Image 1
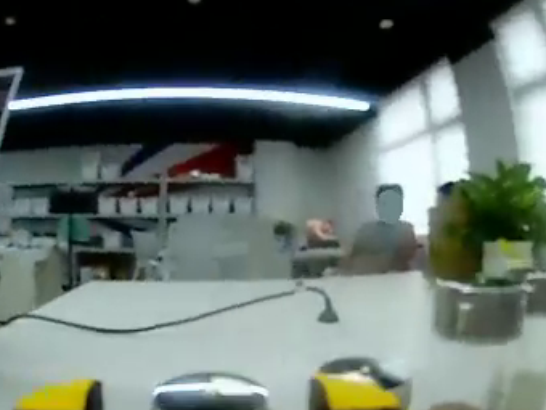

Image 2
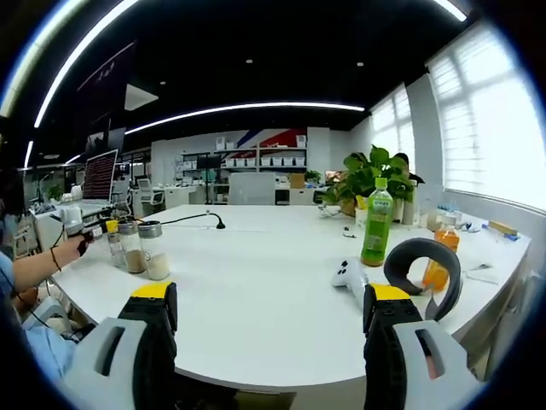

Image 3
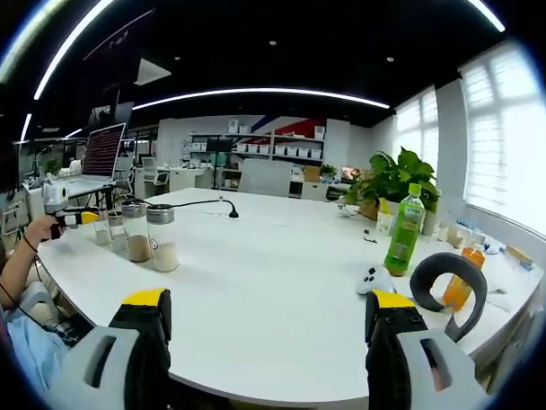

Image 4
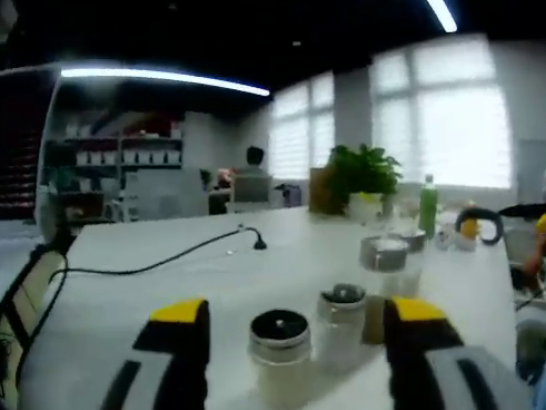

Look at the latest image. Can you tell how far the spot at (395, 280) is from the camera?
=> Roughly 0.21 meters.
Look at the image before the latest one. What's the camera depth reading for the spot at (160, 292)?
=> Roughly 0.08 meters.
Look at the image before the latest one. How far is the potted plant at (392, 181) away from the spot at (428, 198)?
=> Roughly 0.20 meters.
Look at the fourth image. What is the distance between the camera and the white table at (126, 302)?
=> Roughly 0.30 meters.
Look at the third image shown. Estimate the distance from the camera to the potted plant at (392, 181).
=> Roughly 0.65 meters.
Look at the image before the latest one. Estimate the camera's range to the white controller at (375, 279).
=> Roughly 0.28 meters.
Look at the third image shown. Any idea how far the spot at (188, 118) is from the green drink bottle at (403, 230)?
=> Roughly 6.20 meters.
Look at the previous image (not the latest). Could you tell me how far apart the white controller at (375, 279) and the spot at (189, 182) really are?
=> Roughly 3.79 meters.
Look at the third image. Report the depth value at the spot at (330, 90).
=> Roughly 3.15 meters.
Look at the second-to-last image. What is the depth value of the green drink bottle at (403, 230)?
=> Roughly 0.35 meters.
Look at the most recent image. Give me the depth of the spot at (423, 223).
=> Roughly 0.67 meters.
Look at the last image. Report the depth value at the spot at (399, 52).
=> Roughly 2.15 meters.
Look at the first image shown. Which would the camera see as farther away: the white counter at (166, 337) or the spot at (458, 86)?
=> The spot at (458, 86).
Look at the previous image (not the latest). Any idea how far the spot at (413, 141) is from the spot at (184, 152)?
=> Roughly 5.93 meters.
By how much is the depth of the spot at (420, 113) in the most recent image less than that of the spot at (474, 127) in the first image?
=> 0.60 meters.
